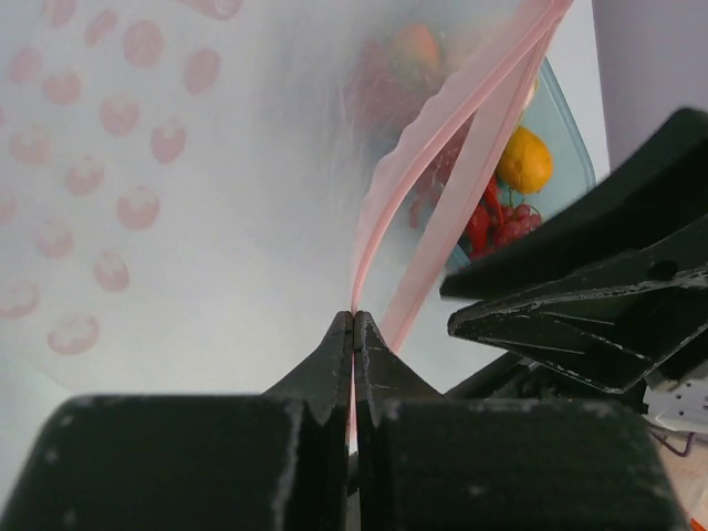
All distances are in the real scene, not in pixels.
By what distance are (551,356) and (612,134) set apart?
719 millimetres

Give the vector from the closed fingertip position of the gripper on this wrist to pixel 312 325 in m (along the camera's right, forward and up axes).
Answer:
(-0.043, 0.277, -0.038)

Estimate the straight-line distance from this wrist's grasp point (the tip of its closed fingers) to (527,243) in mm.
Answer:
90

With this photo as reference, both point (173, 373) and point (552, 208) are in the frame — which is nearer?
point (173, 373)

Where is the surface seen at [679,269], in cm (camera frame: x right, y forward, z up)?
(11.3, 15.0, 0.0)

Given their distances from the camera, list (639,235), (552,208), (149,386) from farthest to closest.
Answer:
(552,208)
(149,386)
(639,235)

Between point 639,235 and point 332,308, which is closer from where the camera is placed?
point 639,235

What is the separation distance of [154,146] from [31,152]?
0.079 m

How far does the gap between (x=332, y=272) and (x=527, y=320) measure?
0.896 ft

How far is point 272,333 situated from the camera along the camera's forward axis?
40.4cm

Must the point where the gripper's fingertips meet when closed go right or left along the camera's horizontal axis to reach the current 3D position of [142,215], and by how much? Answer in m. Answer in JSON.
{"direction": "left", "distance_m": 0.166}

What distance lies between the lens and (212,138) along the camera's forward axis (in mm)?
363

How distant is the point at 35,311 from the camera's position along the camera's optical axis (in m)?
0.300

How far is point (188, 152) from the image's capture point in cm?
35.2

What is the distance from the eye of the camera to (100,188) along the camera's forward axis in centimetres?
31.8

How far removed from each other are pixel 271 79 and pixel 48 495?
0.409 meters

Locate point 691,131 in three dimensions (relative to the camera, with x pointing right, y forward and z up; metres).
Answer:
(0.130, 0.166, 0.054)

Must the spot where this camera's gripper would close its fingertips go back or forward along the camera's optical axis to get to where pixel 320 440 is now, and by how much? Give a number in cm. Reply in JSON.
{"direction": "back", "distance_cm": 10.4}

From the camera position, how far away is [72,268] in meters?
0.311

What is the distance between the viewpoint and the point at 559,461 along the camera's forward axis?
0.032 metres

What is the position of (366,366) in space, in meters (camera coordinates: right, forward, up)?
(0.002, 0.096, -0.022)

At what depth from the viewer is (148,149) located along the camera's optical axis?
33.5cm

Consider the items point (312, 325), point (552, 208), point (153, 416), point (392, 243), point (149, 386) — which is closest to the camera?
point (153, 416)

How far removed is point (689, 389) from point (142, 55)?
25.62 inches

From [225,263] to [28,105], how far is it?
0.571 ft

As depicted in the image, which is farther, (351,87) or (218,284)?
(351,87)

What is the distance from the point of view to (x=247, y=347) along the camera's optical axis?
390mm
